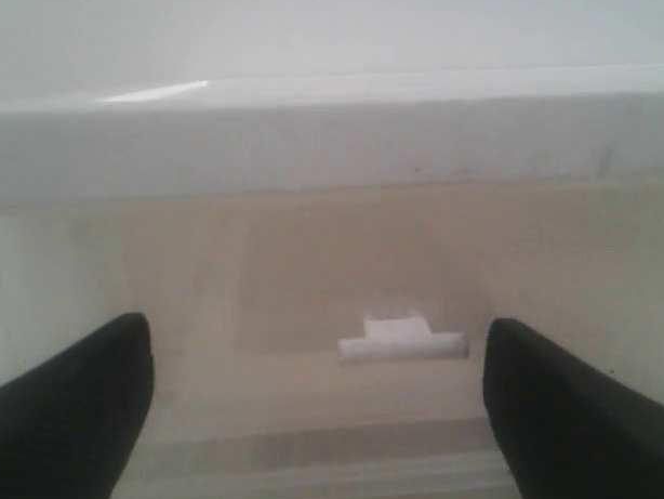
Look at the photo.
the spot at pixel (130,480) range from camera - 0.142 m.
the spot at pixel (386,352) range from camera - 0.141 m.
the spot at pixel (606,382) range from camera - 0.087 m.
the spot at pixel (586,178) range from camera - 0.121 m.
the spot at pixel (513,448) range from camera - 0.112 m.
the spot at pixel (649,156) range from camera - 0.121 m.
